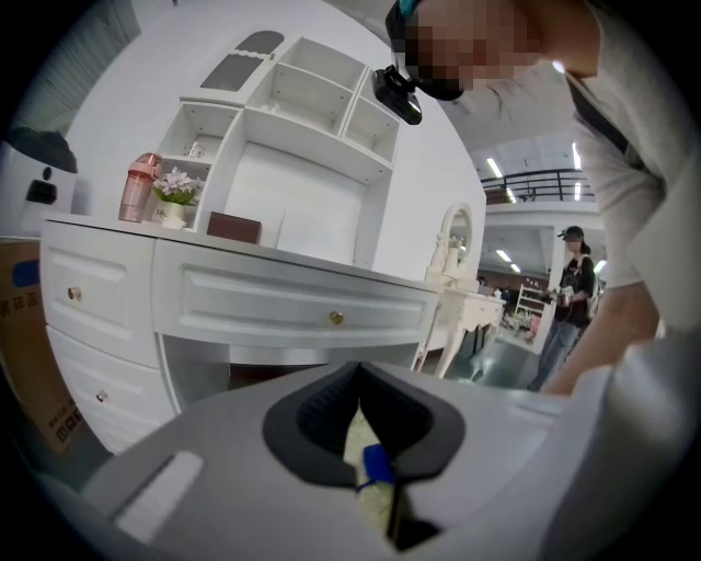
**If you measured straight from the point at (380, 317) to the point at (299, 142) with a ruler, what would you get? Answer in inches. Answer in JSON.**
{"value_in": 32.1}

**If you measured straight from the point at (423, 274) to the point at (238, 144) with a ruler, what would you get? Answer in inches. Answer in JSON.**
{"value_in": 56.2}

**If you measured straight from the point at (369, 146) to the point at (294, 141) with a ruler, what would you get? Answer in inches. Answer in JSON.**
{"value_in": 20.0}

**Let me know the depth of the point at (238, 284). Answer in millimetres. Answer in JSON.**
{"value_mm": 211}

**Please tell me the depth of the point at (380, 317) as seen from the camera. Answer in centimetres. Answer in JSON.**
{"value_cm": 34.2}

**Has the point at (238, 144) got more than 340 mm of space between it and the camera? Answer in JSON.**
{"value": true}

